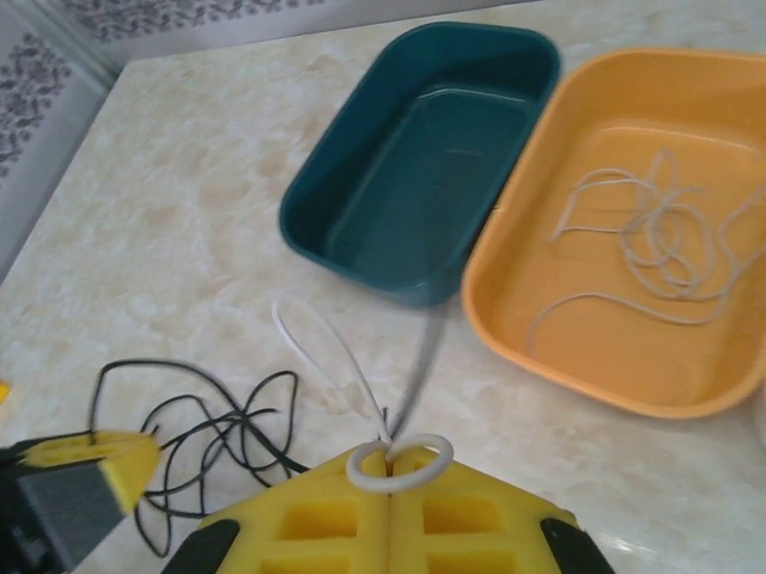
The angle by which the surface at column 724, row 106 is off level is 83 degrees.
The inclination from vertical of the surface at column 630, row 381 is 90 degrees.
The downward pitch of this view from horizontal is 58 degrees.
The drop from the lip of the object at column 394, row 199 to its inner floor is 6.4 centimetres.
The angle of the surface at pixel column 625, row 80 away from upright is 10 degrees.
